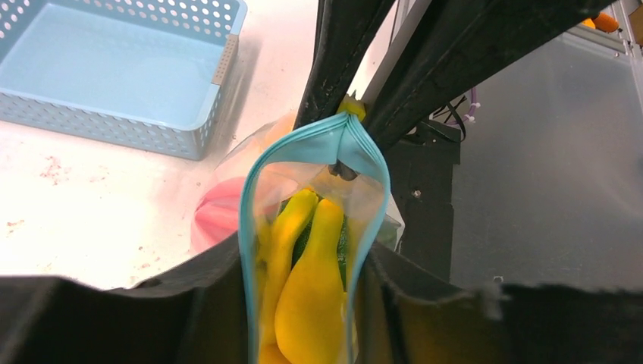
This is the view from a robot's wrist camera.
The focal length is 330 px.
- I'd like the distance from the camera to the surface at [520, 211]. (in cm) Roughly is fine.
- Approximately 47 cm.
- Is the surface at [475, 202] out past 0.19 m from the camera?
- Yes.
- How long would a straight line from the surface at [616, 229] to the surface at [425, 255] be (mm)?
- Approximately 333 mm.
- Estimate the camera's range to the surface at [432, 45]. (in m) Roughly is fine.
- Approximately 0.07 m.
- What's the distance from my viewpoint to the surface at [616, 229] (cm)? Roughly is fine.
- Approximately 50 cm.
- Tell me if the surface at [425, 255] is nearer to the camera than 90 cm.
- Yes.
